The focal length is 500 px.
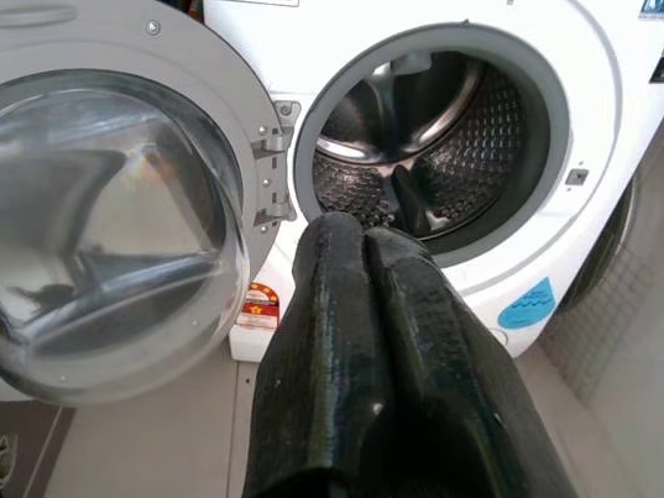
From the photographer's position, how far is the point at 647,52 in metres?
0.567

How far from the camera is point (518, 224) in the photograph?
718mm

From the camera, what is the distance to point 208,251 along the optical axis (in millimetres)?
484

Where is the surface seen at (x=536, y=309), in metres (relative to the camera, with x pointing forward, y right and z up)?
(0.824, 0.332, -0.098)

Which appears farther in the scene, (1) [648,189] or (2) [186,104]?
(1) [648,189]

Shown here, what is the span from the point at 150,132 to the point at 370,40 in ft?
0.819

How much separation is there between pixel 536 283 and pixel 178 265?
55.3 cm

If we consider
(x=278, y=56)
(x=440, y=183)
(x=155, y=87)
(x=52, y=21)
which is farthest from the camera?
(x=440, y=183)

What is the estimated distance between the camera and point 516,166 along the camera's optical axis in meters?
0.722

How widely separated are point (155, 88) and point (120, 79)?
31 millimetres

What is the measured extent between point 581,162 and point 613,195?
0.269 ft

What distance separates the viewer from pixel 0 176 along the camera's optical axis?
40.1cm

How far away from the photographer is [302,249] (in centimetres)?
9.2

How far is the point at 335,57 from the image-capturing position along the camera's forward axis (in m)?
0.545

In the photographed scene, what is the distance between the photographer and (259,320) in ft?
2.621

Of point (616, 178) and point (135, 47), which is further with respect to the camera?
point (616, 178)

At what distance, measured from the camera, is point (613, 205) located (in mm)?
705

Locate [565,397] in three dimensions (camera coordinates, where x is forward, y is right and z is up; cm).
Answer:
(92.7, 42.9, -27.2)

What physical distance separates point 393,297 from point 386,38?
52.5cm

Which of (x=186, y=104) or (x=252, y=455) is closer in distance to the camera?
(x=252, y=455)

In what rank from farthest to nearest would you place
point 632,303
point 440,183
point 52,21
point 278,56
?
point 440,183 → point 632,303 → point 278,56 → point 52,21

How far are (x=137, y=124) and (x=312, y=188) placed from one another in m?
0.256

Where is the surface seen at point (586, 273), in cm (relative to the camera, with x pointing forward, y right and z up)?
(84.1, 42.2, -4.1)
